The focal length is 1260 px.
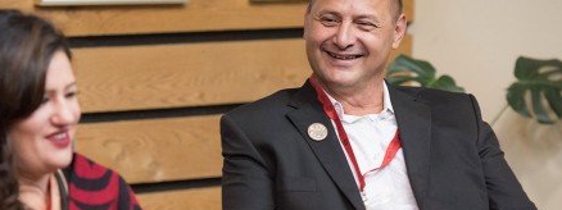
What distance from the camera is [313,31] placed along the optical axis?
3260mm

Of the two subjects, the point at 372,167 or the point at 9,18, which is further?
the point at 372,167

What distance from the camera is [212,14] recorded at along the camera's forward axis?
426 centimetres

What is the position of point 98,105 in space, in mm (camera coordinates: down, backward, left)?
(2, -4082, 595)

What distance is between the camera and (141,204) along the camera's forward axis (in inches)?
165

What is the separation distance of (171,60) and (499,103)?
126 centimetres

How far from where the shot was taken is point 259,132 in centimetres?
315

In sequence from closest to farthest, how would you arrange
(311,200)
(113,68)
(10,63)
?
(10,63), (311,200), (113,68)

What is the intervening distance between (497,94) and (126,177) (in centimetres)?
142

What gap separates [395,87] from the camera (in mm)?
3389

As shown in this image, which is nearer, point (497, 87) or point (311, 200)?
point (311, 200)

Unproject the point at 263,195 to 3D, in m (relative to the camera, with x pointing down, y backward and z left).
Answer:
(0.22, -3.10, 0.04)

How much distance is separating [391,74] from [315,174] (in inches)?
55.7

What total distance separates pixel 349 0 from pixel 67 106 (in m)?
1.08

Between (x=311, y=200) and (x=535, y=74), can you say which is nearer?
(x=311, y=200)

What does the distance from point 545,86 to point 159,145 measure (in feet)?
4.43

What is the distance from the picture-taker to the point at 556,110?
4.44 meters

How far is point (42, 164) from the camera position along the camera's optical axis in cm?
240

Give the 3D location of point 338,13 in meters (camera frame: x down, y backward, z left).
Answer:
(-0.24, -3.25, -0.15)

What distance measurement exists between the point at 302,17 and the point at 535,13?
0.85m

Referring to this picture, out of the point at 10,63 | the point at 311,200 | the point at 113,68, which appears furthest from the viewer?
the point at 113,68

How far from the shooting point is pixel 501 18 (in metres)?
4.62

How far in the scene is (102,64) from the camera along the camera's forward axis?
13.3ft
